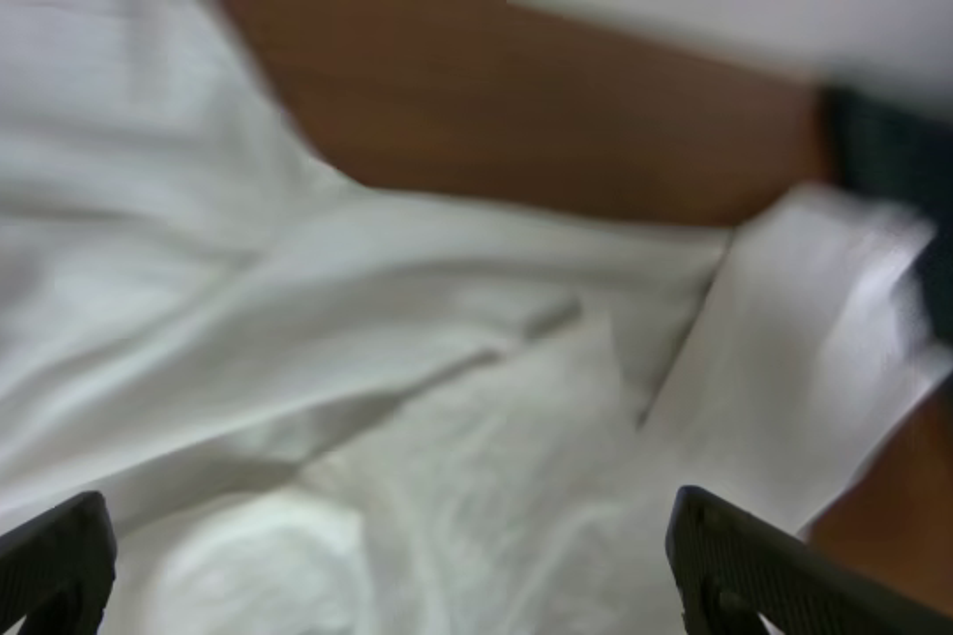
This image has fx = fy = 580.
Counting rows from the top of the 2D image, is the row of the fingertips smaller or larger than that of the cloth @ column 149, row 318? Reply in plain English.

The row number is larger for the fingertips.

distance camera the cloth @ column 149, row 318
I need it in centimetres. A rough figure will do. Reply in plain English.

In this image, the depth of the cloth @ column 149, row 318 is roughly 20 cm.

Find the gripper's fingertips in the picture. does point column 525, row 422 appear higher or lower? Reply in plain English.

Point column 525, row 422 is higher in the picture.

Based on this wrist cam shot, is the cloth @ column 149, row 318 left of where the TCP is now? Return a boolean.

true

